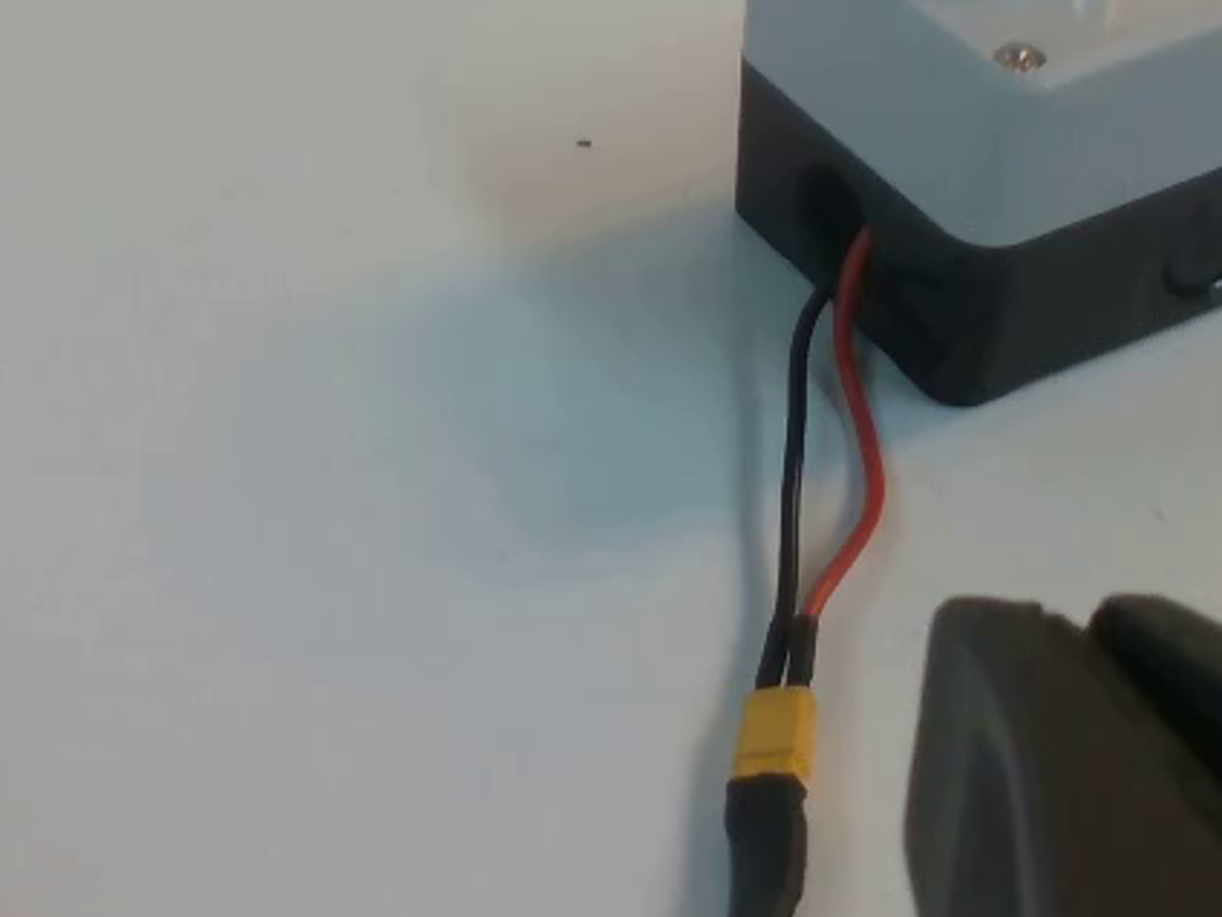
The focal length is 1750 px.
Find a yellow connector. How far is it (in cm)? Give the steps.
Position in the image: (770, 739)
Edge pixels: (738, 731), (813, 737)
Span in the image = √((813 − 738)² + (737 − 731)²) = 75 px
Real span ≈ 1.0 cm
Depth = focal length × real span ÷ span in the image = 1750 × 1.0 ÷ 75 = 23.3 cm
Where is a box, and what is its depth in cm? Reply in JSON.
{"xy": [1093, 82], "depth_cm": 25.0}
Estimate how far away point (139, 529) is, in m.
0.295
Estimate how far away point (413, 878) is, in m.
0.240
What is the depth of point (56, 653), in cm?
27.7
